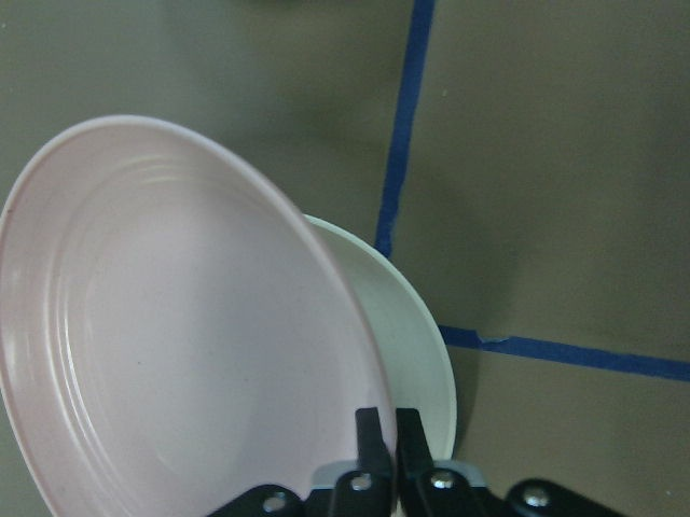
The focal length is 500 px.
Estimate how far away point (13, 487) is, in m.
0.308
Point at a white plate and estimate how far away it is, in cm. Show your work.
Pixel: (411, 344)
Opposite edges: (356, 237), (453, 447)
Apparent size = sqrt((453 - 356)^2 + (447 - 237)^2) = 231 px
Actual size: about 11.7 cm
Depth = focal length * actual size / apparent size = 500 * 11.7 / 231 = 25.3 cm
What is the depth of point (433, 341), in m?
0.250
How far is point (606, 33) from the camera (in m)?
0.244
